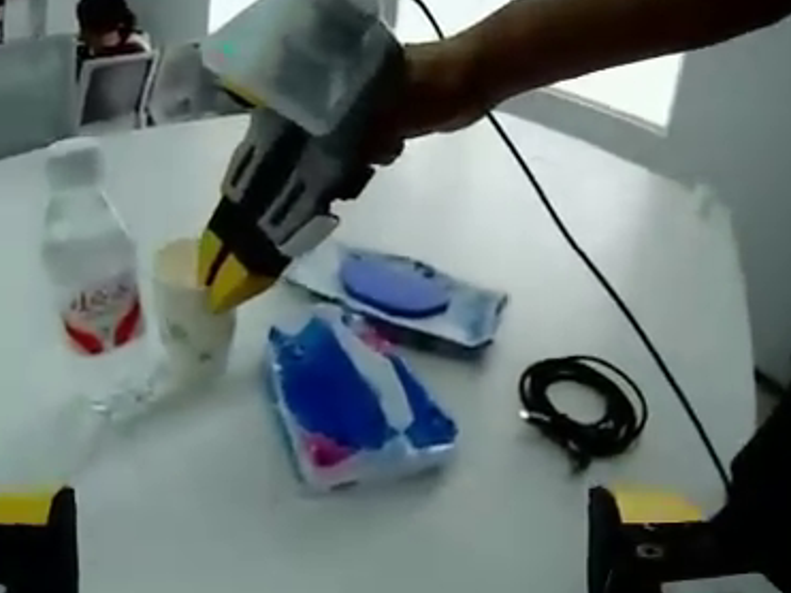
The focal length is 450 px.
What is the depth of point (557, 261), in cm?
52.7
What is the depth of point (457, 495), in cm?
25.0
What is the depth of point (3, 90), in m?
0.744
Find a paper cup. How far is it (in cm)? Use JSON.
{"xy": [195, 335], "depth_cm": 28.6}
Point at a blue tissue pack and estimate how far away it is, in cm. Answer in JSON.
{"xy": [361, 421], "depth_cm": 26.8}
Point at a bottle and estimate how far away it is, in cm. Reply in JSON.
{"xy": [86, 239], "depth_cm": 20.2}
